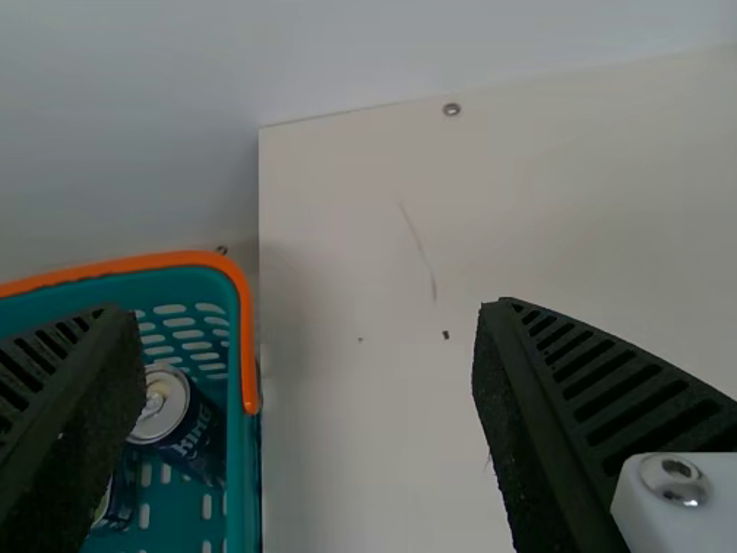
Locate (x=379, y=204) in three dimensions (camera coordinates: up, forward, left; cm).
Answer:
(5.7, 44.9, -0.8)

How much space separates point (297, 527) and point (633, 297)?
26.1cm

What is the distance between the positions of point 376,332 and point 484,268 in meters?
0.090

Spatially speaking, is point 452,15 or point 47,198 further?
point 47,198

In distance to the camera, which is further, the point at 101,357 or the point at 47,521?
the point at 101,357

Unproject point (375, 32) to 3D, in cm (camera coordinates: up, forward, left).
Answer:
(18.9, 43.8, -0.5)

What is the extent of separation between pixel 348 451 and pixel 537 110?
31.3 cm

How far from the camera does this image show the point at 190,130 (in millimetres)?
500

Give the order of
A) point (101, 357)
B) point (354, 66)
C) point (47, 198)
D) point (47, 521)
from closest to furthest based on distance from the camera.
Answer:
point (47, 521) < point (101, 357) < point (354, 66) < point (47, 198)

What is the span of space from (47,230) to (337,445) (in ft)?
1.403

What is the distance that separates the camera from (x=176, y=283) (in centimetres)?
40.0

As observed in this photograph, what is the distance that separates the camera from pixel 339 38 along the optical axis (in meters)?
0.438

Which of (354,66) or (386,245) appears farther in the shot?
(354,66)

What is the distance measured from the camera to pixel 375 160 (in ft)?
1.548

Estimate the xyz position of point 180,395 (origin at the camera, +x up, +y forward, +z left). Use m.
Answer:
(-0.079, 0.376, 0.125)

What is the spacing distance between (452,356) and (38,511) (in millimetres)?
322

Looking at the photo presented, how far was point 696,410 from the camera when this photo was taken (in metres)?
0.085

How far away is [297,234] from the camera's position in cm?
44.5

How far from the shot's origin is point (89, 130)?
1.600 ft

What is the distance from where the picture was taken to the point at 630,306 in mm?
382

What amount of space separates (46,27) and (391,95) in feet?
0.893

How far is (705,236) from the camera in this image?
40.1cm

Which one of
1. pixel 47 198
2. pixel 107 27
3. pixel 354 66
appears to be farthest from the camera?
pixel 47 198
